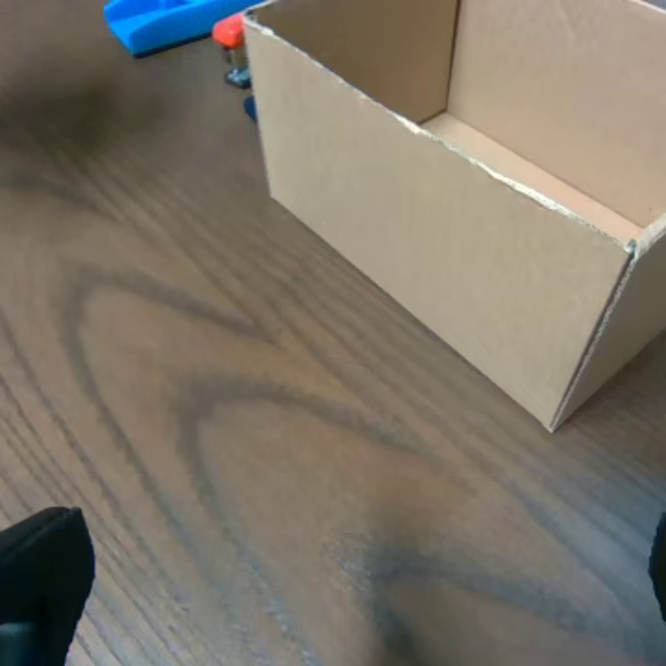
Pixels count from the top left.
### If the gripper and the blue plastic block at <178, 26> were listed in the camera's left-to-right order, would the blue plastic block at <178, 26> come last?
No.

### A card covers exactly one half of the image, left or right. Which half must it be if the part of the box at <537, 150> is showing?
Left.

